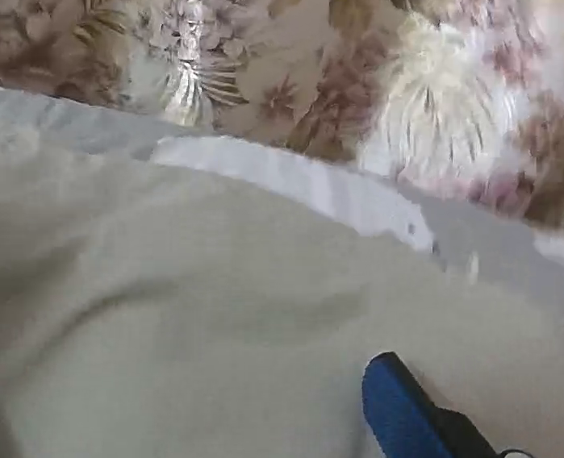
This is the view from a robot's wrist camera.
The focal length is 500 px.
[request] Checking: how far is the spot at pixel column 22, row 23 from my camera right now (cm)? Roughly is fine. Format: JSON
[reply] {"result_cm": 35}
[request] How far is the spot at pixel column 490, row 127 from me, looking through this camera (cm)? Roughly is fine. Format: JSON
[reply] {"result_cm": 38}
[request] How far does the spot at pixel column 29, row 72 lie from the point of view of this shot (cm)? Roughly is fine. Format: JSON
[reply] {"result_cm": 38}
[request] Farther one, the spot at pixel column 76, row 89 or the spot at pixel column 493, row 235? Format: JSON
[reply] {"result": "spot at pixel column 76, row 89"}
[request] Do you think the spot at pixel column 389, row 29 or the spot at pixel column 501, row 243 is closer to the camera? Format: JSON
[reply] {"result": "spot at pixel column 501, row 243"}
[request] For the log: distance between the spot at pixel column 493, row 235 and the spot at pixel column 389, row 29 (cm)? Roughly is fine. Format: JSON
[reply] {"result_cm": 20}
